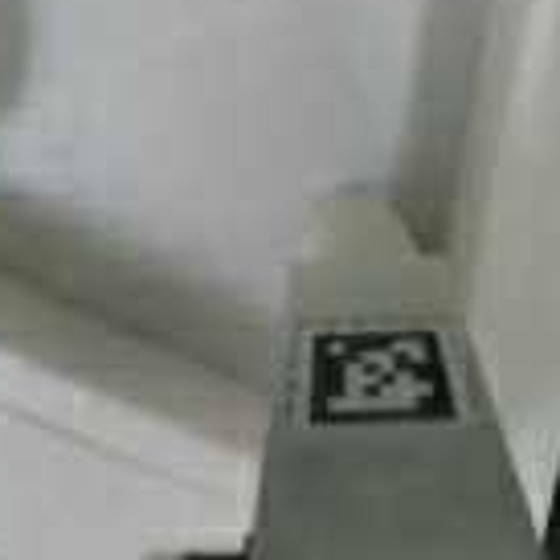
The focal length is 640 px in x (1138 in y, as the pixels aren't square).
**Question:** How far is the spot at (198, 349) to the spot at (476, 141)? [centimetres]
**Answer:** 7.2

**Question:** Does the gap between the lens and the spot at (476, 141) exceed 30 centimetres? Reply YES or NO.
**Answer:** NO

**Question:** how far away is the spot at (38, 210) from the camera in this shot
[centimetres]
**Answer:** 15.6

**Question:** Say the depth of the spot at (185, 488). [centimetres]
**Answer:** 13.9

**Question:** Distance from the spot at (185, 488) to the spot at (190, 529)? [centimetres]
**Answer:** 0.5

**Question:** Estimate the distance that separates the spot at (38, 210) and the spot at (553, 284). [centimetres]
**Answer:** 11.6

